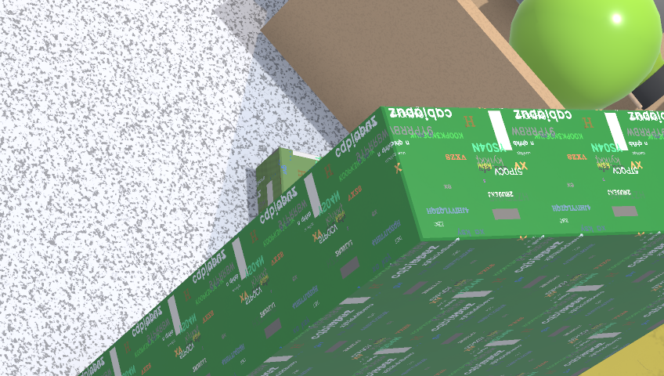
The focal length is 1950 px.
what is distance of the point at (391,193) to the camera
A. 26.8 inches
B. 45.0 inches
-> A
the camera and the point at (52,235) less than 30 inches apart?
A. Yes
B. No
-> B
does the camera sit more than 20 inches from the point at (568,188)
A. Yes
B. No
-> A
